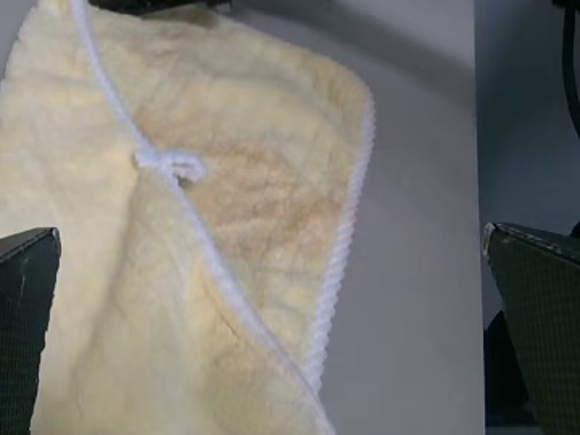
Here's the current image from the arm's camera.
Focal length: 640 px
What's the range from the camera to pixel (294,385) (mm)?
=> The camera sees pixel (294,385) at a depth of 228 mm.
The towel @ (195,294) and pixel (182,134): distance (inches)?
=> The distance from the towel @ (195,294) to pixel (182,134) is 4.0 in.
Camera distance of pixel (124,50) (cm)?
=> The camera sees pixel (124,50) at a depth of 34.9 cm.
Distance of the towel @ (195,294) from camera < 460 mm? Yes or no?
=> yes
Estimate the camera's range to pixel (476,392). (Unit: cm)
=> Pixel (476,392) sits 26.4 cm from the camera.
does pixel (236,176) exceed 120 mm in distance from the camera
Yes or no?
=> yes
